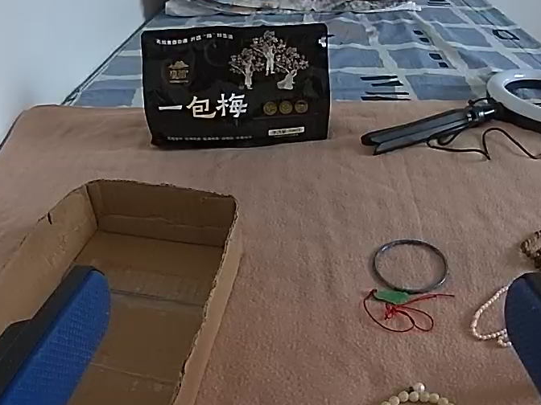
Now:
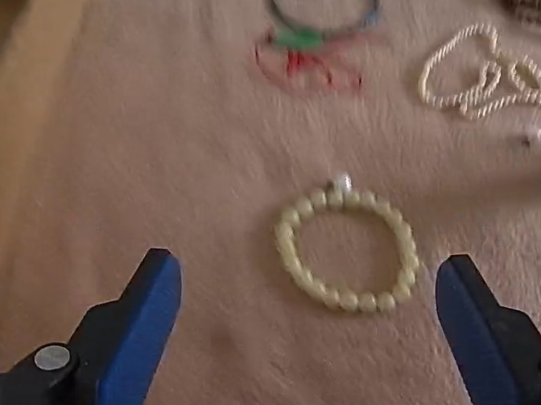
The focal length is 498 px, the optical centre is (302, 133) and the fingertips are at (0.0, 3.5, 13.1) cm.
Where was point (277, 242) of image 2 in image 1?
out of view
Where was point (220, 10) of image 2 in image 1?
[338, 270]
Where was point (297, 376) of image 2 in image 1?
out of view
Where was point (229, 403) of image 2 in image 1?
out of view
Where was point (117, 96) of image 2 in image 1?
[268, 324]
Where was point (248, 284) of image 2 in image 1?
out of view
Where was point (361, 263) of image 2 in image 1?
out of view
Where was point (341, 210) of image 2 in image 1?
[417, 402]
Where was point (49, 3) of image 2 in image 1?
[230, 256]
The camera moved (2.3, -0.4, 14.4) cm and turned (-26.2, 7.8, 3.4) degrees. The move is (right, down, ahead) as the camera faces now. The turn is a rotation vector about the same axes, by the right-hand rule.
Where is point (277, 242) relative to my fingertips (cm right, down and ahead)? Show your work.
Same point in image 1: out of view, so can't triangulate
Estimated depth ≈ 20.9 cm
Right of the camera = (x - centre x) * depth / focal length = (277 - 302) * 20.9 / 498 = -1.0 cm
Down from the camera = (y - centre y) * depth / focal length = (242 - 133) * 20.9 / 498 = 4.6 cm
Offset = (right, down, depth) - fingertips = (-1.0, 4.6, 20.9) - (0.0, 3.5, 13.1) = (-1.0, 1.1, 7.8) cm
Would closing now pinch that exact spot? no
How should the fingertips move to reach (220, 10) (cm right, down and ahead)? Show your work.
Same point in image 1: (338, 270)
Lens distortion: too large to triangulate
Estimated depth ≈ 29.7 cm
Right of the camera ≈ -5.1 cm
Down from the camera ≈ -7.6 cm
Offset = (right, down, depth) - fingertips = (-5.1, -7.6, 29.7) - (0.0, 3.5, 13.1) = (-5.1, -11.1, 16.6) cm
Would closing now pinch that exact spot? no
